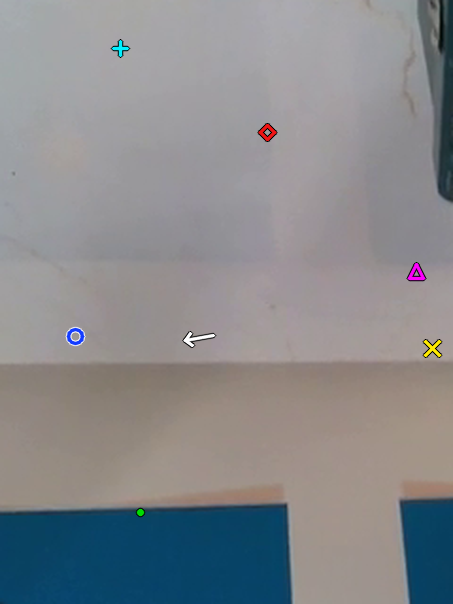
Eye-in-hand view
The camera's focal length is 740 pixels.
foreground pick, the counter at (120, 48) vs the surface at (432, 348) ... the counter at (120, 48)
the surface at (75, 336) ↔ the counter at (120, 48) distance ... 0.371 m
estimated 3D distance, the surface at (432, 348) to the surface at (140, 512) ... 0.312 m
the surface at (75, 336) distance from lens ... 0.620 m
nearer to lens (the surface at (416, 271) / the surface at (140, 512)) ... the surface at (416, 271)
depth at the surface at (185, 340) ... 0.633 m
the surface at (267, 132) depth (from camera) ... 0.336 m
